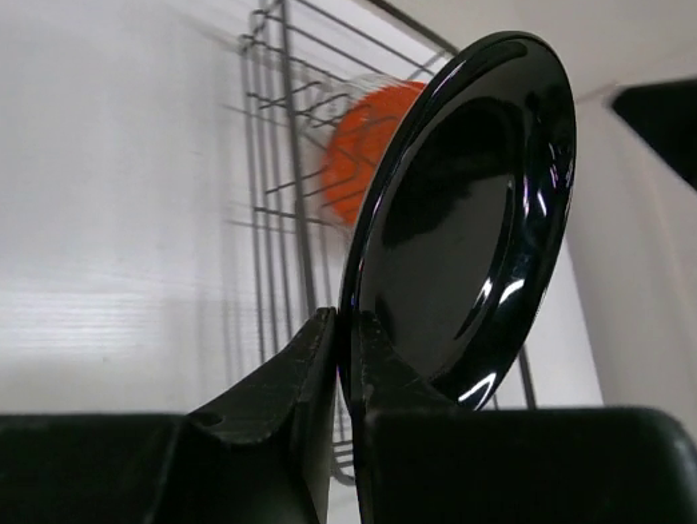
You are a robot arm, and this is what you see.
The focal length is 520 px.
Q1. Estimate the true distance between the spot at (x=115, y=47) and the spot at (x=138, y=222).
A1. 143 mm.

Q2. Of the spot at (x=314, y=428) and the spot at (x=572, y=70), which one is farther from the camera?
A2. The spot at (x=572, y=70).

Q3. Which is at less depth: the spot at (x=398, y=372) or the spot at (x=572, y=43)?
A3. The spot at (x=398, y=372).

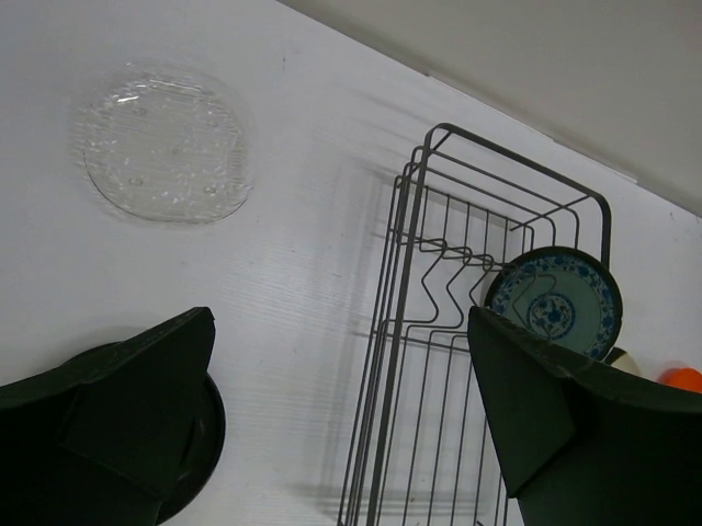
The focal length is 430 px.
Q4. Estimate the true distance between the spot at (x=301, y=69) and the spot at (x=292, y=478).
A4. 415 mm.

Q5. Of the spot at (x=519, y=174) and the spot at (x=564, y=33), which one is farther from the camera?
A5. The spot at (x=519, y=174).

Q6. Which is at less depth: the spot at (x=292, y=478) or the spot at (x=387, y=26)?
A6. The spot at (x=292, y=478).

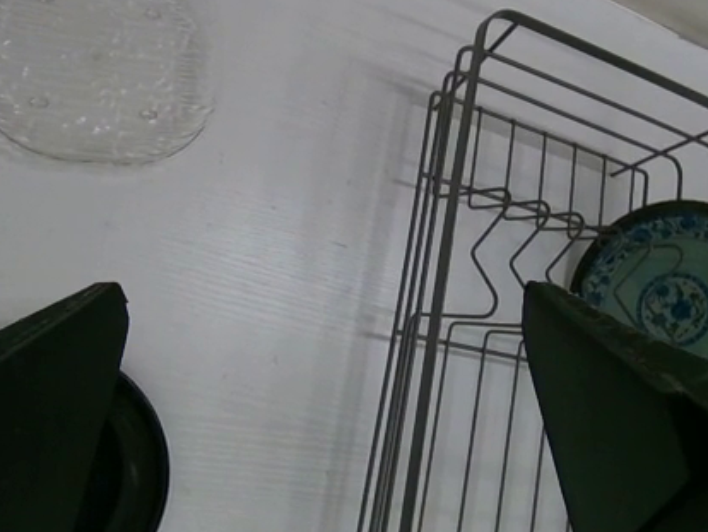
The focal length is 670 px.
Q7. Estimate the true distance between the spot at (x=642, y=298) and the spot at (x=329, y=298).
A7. 225 mm.

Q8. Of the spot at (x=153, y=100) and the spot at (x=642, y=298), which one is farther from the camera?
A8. The spot at (x=642, y=298).

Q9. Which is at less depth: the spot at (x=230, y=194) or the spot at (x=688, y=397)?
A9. The spot at (x=688, y=397).

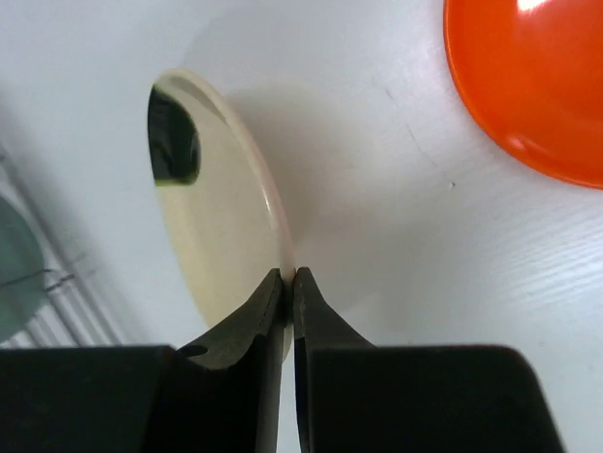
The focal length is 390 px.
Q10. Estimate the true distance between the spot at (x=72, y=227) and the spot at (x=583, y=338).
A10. 365 mm.

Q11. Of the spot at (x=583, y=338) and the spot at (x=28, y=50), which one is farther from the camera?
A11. The spot at (x=28, y=50).

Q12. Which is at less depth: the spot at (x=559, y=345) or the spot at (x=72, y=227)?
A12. The spot at (x=559, y=345).

